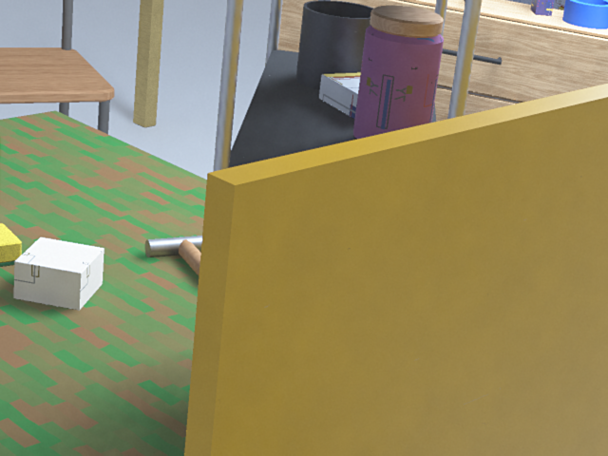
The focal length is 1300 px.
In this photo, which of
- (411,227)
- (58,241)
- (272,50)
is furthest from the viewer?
(58,241)

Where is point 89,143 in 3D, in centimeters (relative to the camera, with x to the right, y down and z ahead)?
(-38.8, -15.2, 236.4)

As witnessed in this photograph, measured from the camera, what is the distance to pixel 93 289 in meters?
1.778

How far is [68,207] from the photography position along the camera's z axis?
2067 millimetres

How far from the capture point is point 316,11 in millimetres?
1434

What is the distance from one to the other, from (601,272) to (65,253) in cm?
98.3

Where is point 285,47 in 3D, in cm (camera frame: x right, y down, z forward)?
(-4.1, -40.3, 289.5)

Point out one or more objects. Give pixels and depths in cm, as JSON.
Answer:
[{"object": "mug", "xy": [331, 39], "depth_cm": 137.4}, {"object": "jar", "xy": [398, 70], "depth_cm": 118.2}]

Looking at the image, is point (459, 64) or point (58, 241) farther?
point (58, 241)

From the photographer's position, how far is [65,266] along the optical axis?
1.725m

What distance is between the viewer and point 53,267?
5.639 ft

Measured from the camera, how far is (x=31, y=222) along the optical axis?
6.542 ft

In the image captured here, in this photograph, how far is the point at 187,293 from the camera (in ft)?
5.962

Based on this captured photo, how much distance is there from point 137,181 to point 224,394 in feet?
5.114

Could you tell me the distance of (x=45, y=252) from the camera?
1.761 meters

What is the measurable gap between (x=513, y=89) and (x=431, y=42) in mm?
1595

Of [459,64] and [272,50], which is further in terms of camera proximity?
[272,50]

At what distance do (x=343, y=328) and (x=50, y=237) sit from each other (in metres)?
1.282
